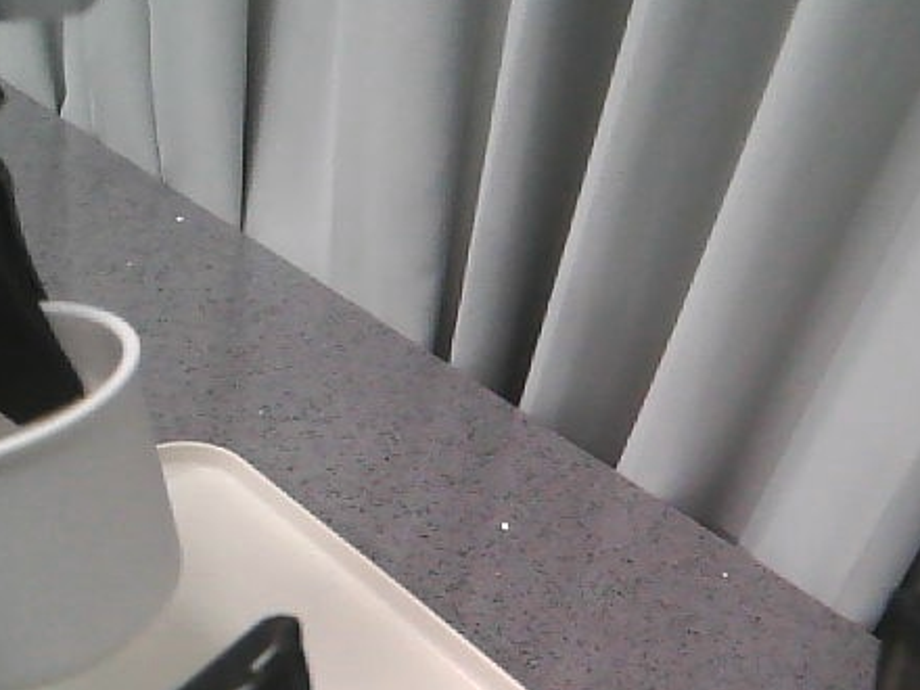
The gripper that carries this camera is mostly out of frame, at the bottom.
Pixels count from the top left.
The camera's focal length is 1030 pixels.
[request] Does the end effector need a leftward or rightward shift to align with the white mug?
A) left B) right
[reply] A
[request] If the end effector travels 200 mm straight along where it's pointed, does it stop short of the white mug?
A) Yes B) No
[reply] B
